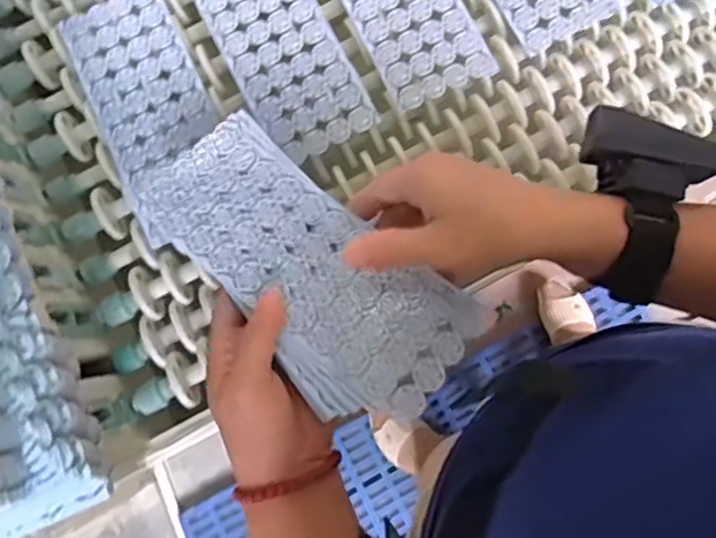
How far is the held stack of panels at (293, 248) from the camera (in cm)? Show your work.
Edges: (165, 165), (439, 390)
Real size: about 22.0 cm
Apparent size = sqrt((439 - 165)^2 + (390 - 165)^2) = 355 px
Focal length: about 660 px
Depth = focal length * real size / apparent size = 660 * 22.0 / 355 = 40.9 cm
